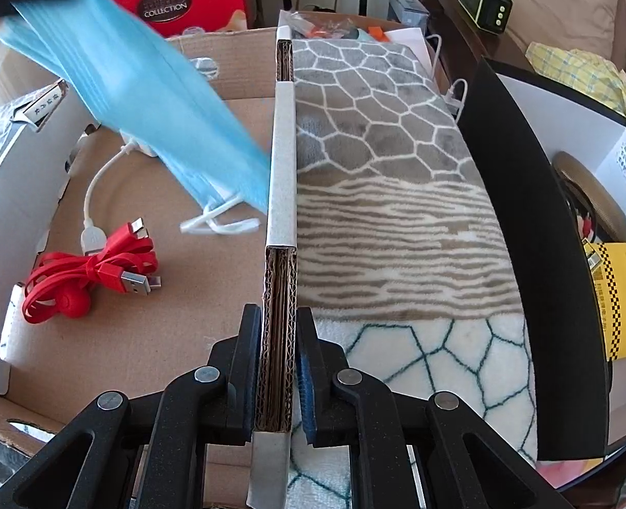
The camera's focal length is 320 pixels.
[request] How far does pixel (x=347, y=10) lie from the point of view of this shot in cm?
[reply] Approx. 79.7 cm
[request] what's the real distance pixel (x=525, y=282) to pixel (x=503, y=395)
Measure in cm.
[reply] Approx. 9.0 cm
[request] Out of pixel (x=67, y=319) and pixel (x=525, y=282), which one is the farther away?
[reply] Pixel (x=525, y=282)
